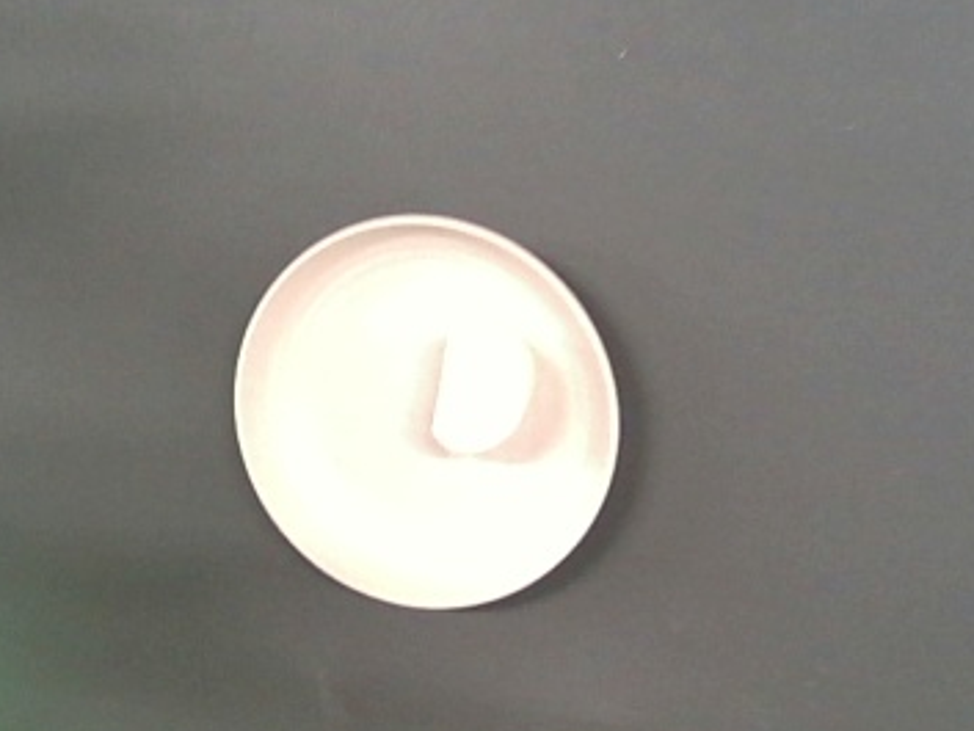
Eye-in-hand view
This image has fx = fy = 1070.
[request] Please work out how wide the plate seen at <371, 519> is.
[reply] 19.3 cm
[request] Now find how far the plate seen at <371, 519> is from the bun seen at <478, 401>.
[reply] 10.0 cm
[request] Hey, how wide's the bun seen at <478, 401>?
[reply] 4.5 cm
